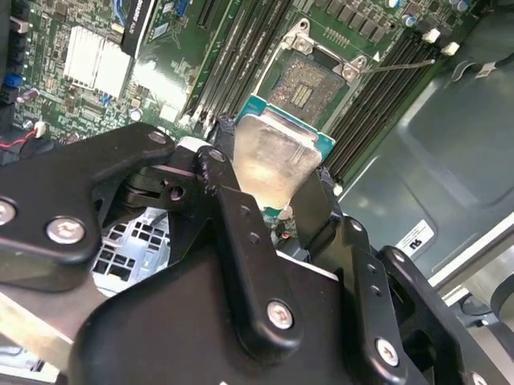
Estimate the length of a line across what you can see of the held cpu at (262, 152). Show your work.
Actual size ≈ 3.9 cm
Edges: (234, 136), (305, 178)
Apparent size = √((305 − 234)² + (178 − 136)²) = 82 px
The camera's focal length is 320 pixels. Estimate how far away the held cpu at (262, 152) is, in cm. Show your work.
Depth = focal length × actual size ÷ apparent size = 320 × 3.9 ÷ 82 = 15.2 cm
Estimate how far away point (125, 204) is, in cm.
9.9
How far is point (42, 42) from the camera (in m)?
0.247
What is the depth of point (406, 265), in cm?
11.3
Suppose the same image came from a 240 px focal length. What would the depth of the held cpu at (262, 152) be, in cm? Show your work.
Depth = focal length × actual size ÷ apparent size = 240 × 3.9 ÷ 82 = 11.4 cm
